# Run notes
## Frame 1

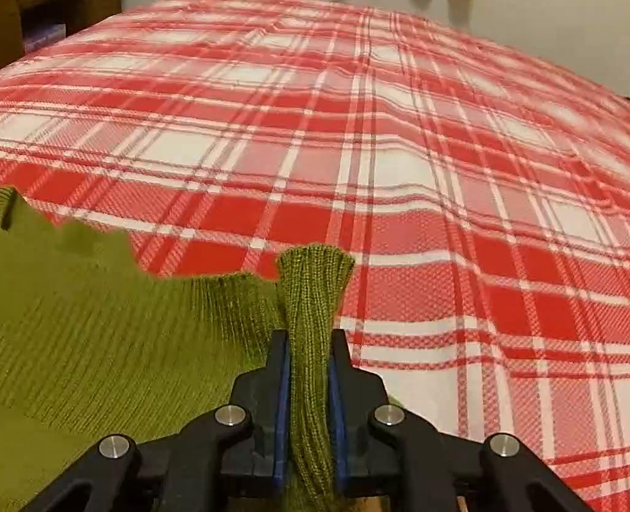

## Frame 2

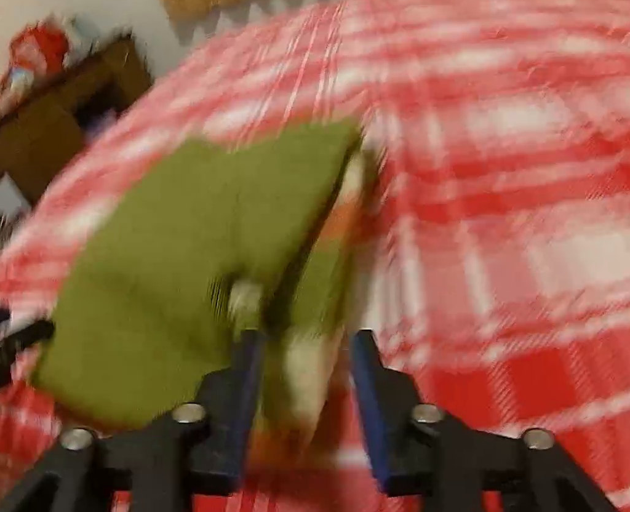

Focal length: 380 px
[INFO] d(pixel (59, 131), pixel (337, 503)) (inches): 74.0
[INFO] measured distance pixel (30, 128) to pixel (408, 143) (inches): 66.8
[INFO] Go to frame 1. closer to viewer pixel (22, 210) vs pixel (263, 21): pixel (22, 210)
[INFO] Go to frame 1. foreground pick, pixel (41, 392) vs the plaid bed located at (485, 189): pixel (41, 392)
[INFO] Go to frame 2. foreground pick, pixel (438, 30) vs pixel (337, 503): pixel (337, 503)
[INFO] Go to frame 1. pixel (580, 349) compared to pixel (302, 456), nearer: pixel (302, 456)
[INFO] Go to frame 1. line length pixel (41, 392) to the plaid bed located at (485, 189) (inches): 11.9
